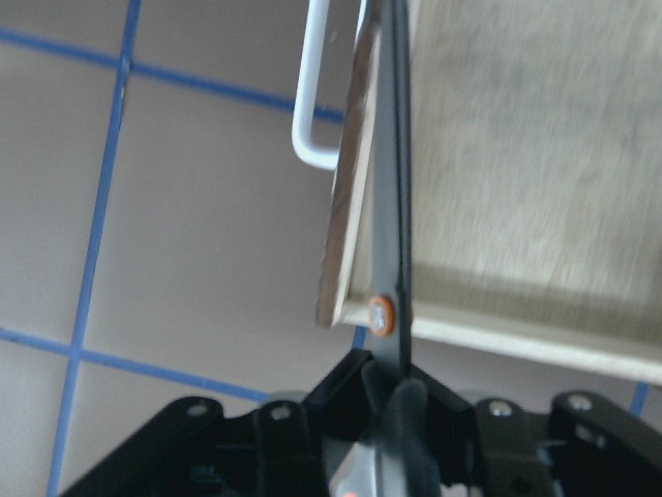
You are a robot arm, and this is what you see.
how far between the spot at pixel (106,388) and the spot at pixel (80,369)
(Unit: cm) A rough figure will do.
3 centimetres
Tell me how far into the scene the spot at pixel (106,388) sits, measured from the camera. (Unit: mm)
422 millimetres
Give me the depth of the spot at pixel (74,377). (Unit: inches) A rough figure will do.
17 inches
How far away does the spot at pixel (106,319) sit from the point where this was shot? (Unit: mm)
416 millimetres
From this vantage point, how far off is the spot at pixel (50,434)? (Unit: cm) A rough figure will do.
43 centimetres
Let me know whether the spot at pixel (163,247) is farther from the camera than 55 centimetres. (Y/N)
N
